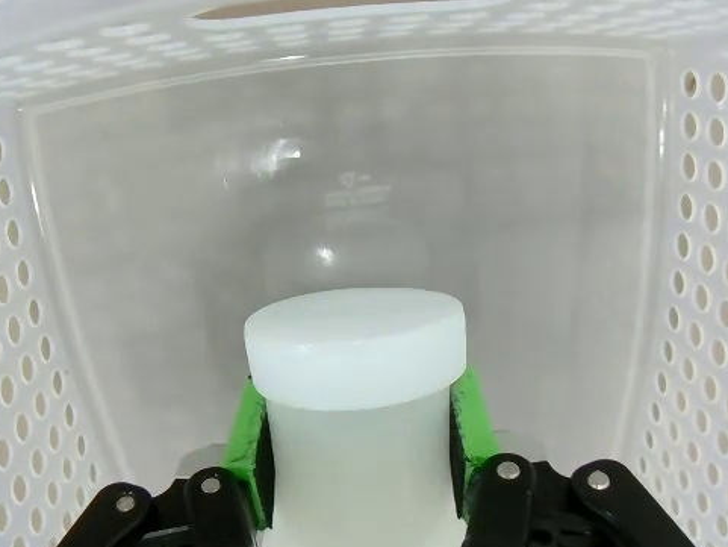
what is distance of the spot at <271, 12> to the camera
Looks like 8.7 cm.
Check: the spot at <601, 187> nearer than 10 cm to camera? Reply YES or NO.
NO
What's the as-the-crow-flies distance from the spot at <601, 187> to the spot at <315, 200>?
Roughly 8.4 cm.
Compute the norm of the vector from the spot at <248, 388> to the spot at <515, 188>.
Estimated: 9.1 cm.
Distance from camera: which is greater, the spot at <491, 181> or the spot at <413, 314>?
Probably the spot at <491, 181>.
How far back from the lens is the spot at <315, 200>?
14.8 cm, roughly.
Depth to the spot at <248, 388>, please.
It's 13.8 cm away.
